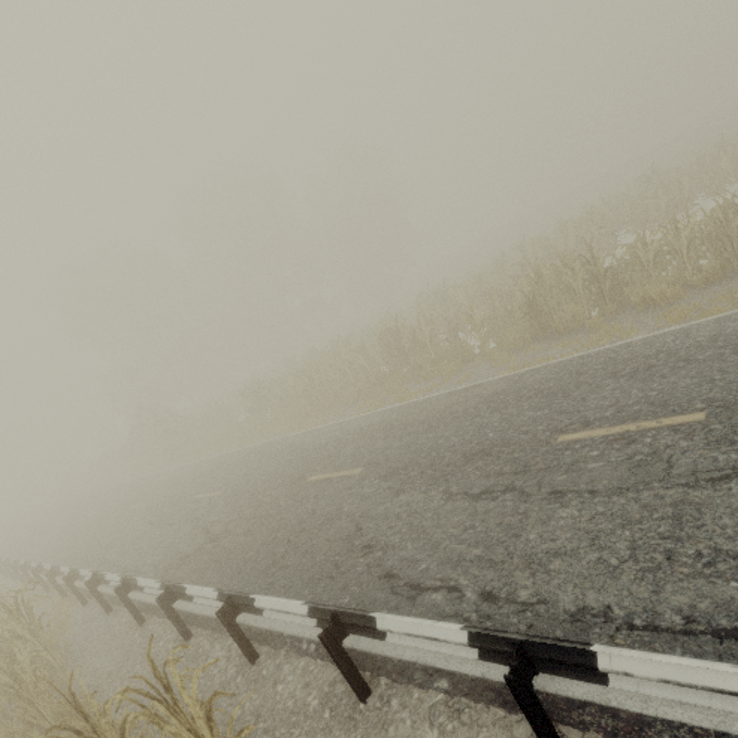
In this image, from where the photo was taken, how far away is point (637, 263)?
11949 mm

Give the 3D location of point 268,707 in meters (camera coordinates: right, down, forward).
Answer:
(-1.14, 3.79, 5.10)

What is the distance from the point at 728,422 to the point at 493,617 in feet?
11.2

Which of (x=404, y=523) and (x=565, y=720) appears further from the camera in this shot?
(x=404, y=523)

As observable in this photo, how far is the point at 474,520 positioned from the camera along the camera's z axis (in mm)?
6067

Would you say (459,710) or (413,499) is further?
(413,499)

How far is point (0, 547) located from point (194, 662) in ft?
99.8

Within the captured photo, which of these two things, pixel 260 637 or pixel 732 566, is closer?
pixel 732 566

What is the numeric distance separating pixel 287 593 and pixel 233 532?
12.2 feet

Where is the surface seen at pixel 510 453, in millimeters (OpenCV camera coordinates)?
(2103, 1283, 7195)

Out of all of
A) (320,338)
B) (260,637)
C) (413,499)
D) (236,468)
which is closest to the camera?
(260,637)

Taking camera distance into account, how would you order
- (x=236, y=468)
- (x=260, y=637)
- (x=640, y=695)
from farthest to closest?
(x=236, y=468) → (x=260, y=637) → (x=640, y=695)

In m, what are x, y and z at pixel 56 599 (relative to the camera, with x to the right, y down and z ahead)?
(-8.52, 6.28, 12.34)

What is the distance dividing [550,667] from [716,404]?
420 cm

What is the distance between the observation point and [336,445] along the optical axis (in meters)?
12.1

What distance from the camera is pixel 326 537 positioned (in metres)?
7.71

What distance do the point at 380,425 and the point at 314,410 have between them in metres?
6.98

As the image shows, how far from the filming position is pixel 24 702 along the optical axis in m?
6.64
